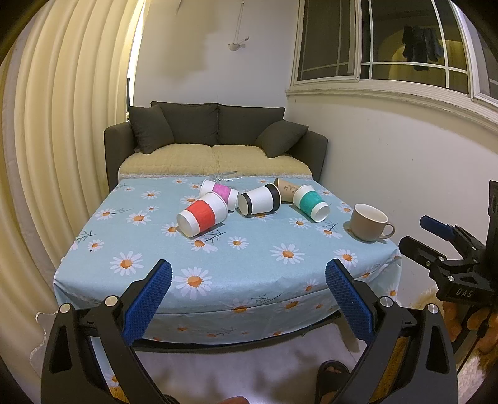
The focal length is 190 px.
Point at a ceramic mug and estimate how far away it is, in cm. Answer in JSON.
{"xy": [369, 222], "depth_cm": 39.4}
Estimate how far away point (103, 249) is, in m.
0.295
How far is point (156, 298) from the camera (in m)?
0.087
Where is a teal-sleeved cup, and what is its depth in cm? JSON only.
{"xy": [310, 202], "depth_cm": 48.5}
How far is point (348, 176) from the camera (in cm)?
97.3
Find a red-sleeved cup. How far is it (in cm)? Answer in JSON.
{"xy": [202, 218], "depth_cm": 36.8}
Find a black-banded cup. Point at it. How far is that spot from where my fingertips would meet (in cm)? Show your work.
Where the fingertips would meet: pixel (249, 258), depth ≈ 13.1 cm
Black-banded cup: pixel (260, 199), depth ≈ 46.5 cm
Ahead = object depth − fingertip depth = 46.5 − 13.1 = 33.4 cm
Right of the fingertips ≈ 2.5 cm
Down from the fingertips ≈ -5.6 cm
Distance = √(ahead² + right² + down²) = √(33.4² + 2.5² + (-5.6)²) = 34.0 cm
